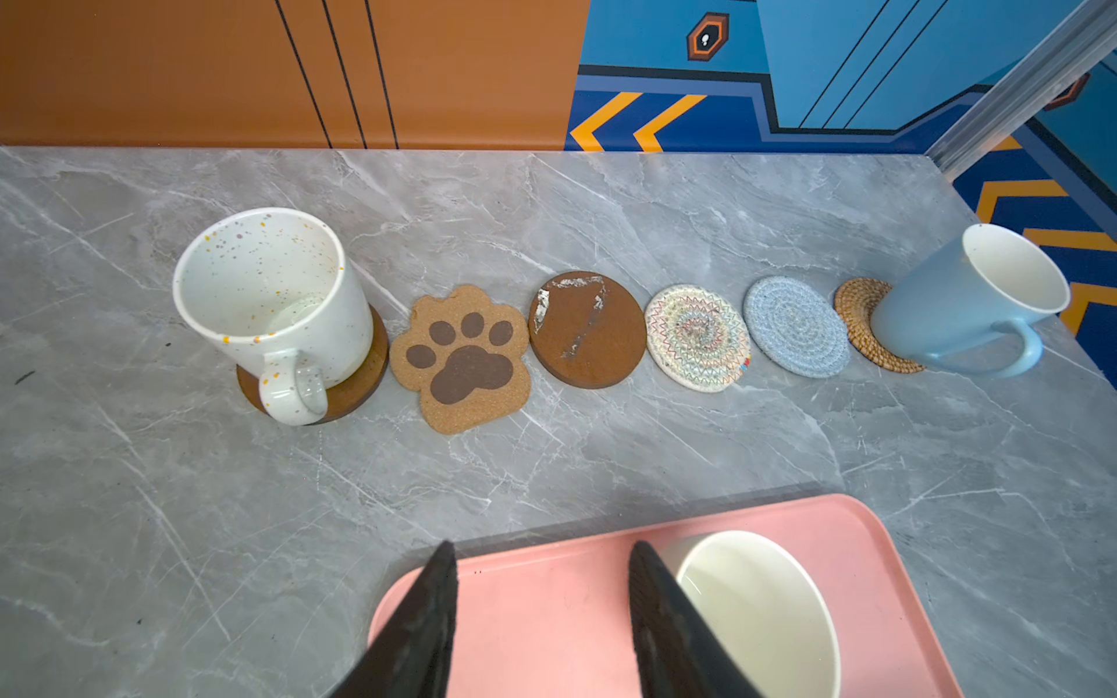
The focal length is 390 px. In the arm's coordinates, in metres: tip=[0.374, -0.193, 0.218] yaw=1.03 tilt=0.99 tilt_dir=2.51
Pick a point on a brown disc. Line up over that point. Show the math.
Brown disc: pixel (587, 330)
Going straight down, the gripper lands at: (497, 577)
Error right in the picture ≈ 0.070 m
Error up in the picture ≈ 0.179 m
Picture right, in the arm's axes = (cos(yaw), sin(yaw)) = (cos(1.03), sin(1.03)) = (0.515, 0.857)
Picture up, in the arm's axes = (-sin(yaw), cos(yaw)) = (-0.857, 0.515)
Move = error right × picture right + error up × picture up = 0.070 × (0.515, 0.857) + 0.179 × (-0.857, 0.515) = (-0.117, 0.152) m
Target = tip + move = (0.374, -0.193) + (-0.117, 0.152) = (0.257, -0.041) m
Distance to move = √((-0.117)² + 0.152²) = 0.192 m
Lined up to begin with (within 0.02 m)? 0.192 ≥ 0.02, so no
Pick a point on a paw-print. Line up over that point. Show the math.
Paw-print: pixel (463, 345)
Going straight down, the gripper lands at: (497, 577)
Error right in the picture ≈ -0.038 m
Error up in the picture ≈ 0.161 m
Picture right, in the arm's axes = (cos(yaw), sin(yaw)) = (cos(1.03), sin(1.03)) = (0.515, 0.857)
Picture up, in the arm's axes = (-sin(yaw), cos(yaw)) = (-0.857, 0.515)
Move = error right × picture right + error up × picture up = -0.038 × (0.515, 0.857) + 0.161 × (-0.857, 0.515) = (-0.158, 0.050) m
Target = tip + move = (0.374, -0.193) + (-0.158, 0.050) = (0.216, -0.143) m
Distance to move = √((-0.158)² + 0.050²) = 0.166 m
Lined up to begin with (within 0.02 m)? 0.166 ≥ 0.02, so no
